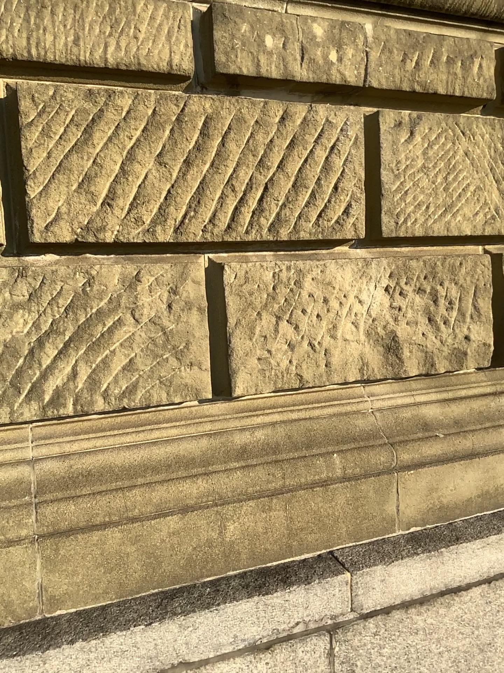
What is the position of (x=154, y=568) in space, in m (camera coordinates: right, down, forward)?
(-0.28, 0.71, 1.65)

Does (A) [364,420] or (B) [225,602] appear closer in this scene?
(B) [225,602]

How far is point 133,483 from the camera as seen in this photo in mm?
1670

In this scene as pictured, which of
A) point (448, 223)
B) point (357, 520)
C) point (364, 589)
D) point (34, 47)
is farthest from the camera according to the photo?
point (448, 223)

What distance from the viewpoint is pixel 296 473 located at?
182 cm

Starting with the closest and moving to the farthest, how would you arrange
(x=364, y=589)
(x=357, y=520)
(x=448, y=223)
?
1. (x=364, y=589)
2. (x=357, y=520)
3. (x=448, y=223)

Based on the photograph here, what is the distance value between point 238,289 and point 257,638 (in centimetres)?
105

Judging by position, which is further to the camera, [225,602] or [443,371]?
[443,371]

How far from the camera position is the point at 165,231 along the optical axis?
171cm

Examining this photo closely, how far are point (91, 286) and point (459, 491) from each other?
4.89 ft

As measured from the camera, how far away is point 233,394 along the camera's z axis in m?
1.87

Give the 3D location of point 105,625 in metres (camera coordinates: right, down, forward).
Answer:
(-0.40, 0.81, 1.51)

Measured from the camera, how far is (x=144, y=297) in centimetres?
170

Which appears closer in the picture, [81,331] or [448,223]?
[81,331]

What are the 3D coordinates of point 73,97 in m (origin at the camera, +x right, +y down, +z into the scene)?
(-0.50, -0.66, 1.58)

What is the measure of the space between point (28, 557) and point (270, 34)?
172 cm

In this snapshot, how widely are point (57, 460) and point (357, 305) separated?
1.11 meters

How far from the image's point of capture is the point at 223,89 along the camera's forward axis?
1.77 m

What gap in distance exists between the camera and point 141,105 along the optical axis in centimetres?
165

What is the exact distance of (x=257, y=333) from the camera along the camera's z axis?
184 centimetres

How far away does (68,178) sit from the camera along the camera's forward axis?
1.60 metres

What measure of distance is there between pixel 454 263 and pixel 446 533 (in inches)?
38.4

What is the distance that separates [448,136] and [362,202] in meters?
0.45
